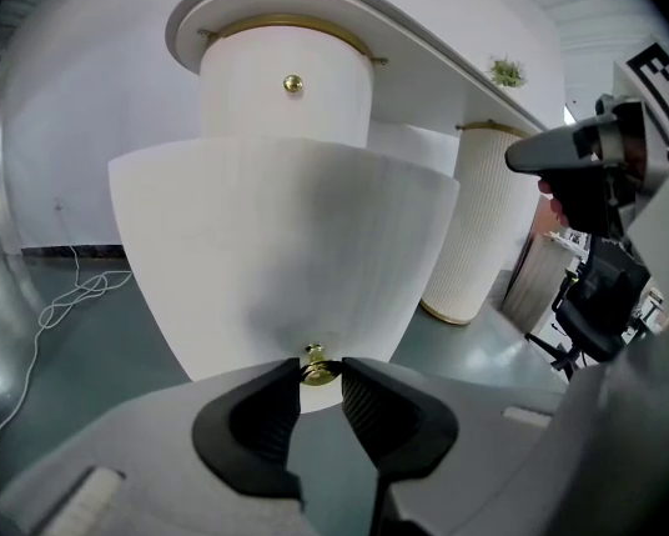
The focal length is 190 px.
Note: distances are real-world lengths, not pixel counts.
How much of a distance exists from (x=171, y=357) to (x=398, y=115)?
44.71 inches

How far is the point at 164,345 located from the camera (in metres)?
0.425

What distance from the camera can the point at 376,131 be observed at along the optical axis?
0.719m

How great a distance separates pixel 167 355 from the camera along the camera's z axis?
0.403 m

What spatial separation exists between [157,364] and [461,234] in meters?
1.048

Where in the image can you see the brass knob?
(318, 365)

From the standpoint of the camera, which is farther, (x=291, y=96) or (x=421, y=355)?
(x=421, y=355)

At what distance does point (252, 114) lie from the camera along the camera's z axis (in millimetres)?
221

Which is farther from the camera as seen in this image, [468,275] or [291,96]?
[468,275]

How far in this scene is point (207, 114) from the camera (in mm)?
229

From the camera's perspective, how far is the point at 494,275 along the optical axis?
611mm

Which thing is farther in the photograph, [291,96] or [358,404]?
[291,96]

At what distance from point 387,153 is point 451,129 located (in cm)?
29.0

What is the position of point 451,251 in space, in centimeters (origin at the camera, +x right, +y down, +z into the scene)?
(43.2, -6.1, 64.4)

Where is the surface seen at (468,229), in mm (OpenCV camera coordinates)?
(461, -133, 575)

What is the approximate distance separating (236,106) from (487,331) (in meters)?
1.091

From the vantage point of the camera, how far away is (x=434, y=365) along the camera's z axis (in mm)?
538

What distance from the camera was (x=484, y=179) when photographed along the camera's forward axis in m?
0.493
